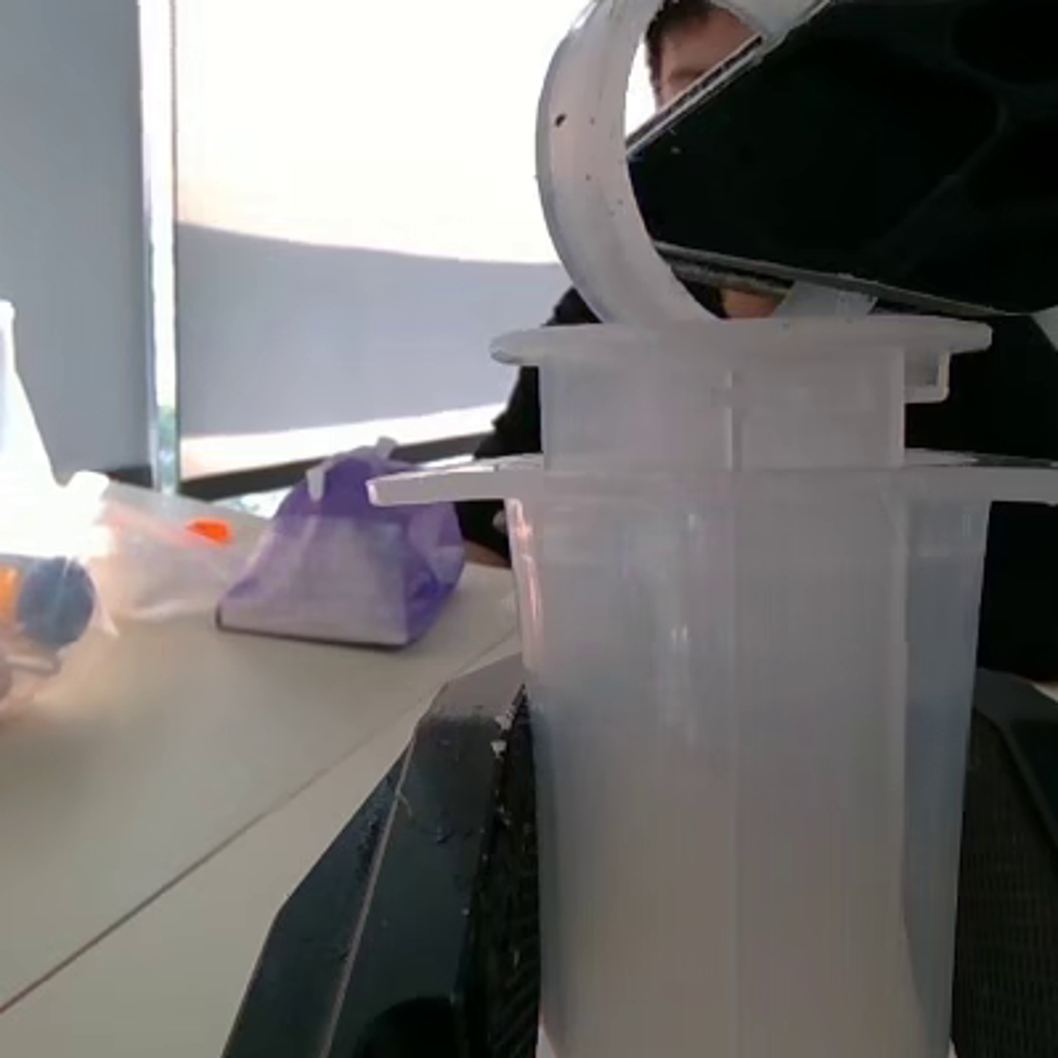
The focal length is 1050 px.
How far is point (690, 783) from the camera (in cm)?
7.8
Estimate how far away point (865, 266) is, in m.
0.075
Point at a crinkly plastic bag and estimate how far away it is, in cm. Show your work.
Location: (348, 571)
Endpoints: (276, 517), (437, 616)
Apparent size = sqrt((437 - 276)^2 + (616 - 517)^2) = 189 px
Physical size: about 9.7 cm
Distance = focal length * physical size / apparent size = 1050 * 9.7 / 189 = 53.9 cm
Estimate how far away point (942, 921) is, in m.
0.083
